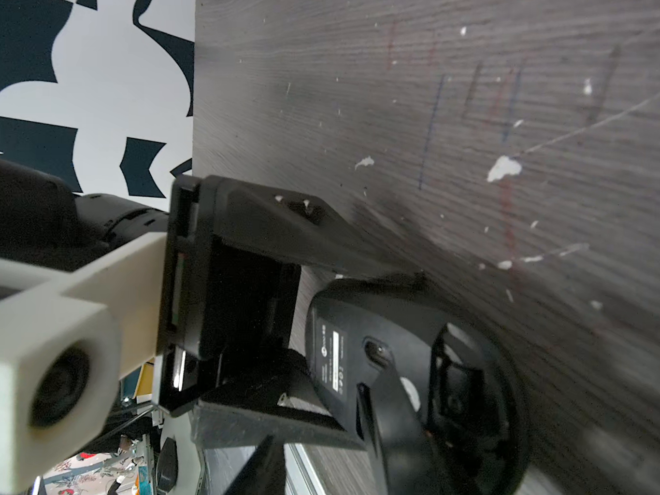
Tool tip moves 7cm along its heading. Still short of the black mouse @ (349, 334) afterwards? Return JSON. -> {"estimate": false}
